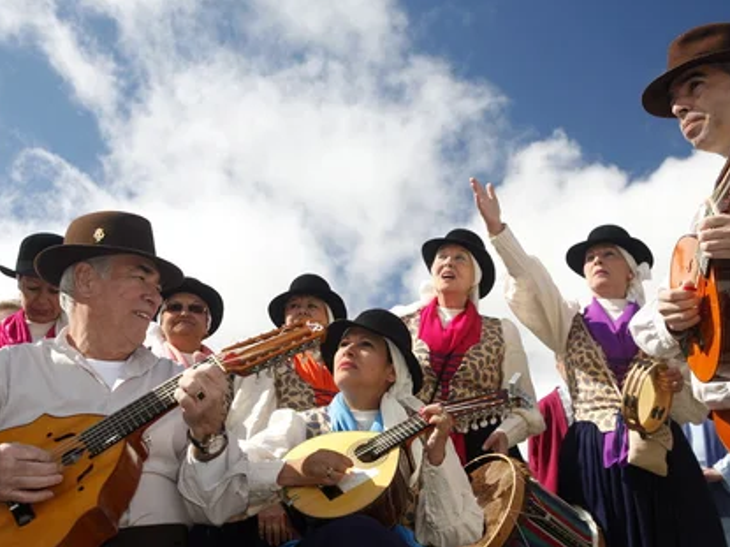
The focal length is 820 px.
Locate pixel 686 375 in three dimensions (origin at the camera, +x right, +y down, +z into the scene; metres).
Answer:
(1.82, 0.58, 4.63)

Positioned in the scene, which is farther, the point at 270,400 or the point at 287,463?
the point at 270,400

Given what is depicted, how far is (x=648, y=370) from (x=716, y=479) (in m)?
3.18

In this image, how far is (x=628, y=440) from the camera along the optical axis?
187 inches

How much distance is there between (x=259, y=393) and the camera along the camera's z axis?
508cm

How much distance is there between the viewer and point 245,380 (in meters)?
5.07

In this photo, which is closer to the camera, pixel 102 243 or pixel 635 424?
pixel 102 243

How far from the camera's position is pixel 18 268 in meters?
4.90

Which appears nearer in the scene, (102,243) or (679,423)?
(102,243)

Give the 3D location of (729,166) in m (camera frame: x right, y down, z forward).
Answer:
(1.27, -0.37, 2.88)

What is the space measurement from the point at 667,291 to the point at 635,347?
2.22 meters

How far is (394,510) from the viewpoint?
387 centimetres

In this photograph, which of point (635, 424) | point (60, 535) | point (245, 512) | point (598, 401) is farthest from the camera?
point (598, 401)

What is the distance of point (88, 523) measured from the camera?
108 inches

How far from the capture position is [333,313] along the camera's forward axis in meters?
5.90

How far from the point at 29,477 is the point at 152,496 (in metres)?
0.51

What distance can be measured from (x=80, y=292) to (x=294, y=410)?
177cm

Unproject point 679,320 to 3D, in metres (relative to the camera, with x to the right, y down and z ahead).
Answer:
(1.14, 0.17, 2.96)

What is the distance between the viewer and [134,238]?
3617mm

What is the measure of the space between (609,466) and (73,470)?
3.22 meters

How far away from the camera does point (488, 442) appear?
4.86m

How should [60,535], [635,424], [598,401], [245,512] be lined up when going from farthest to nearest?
1. [598,401]
2. [635,424]
3. [245,512]
4. [60,535]

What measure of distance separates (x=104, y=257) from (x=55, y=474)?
3.61ft
